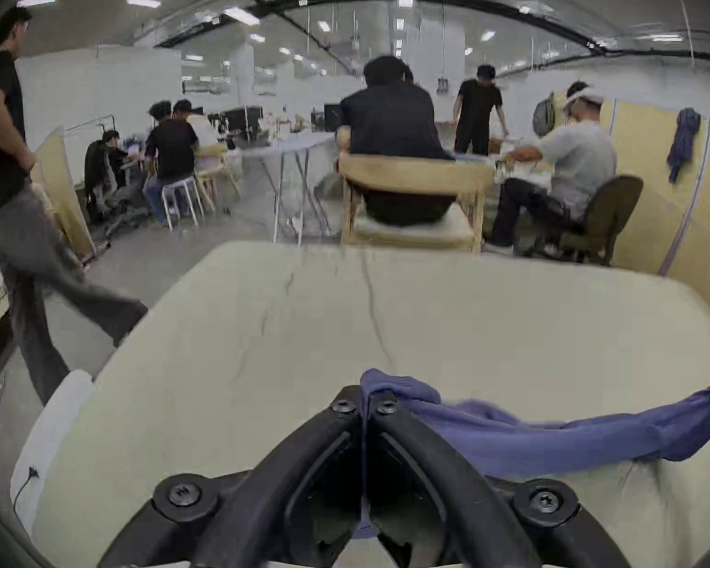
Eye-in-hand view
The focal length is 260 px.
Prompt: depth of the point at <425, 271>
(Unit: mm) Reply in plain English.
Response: The point at <425, 271> sits 609 millimeters from the camera.

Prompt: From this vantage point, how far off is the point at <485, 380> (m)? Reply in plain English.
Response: The point at <485, 380> appears at a camera distance of 0.358 meters.

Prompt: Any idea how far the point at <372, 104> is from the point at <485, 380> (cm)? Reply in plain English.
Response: The direct distance between the point at <372, 104> and the point at <485, 380> works out to 92.9 centimeters.

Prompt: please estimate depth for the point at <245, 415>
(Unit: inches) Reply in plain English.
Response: The range from the camera to the point at <245, 415> is 12.7 inches.

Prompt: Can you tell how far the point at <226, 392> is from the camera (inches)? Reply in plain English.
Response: The estimated depth of the point at <226, 392> from the camera is 13.8 inches.

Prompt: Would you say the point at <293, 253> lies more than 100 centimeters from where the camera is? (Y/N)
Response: N.

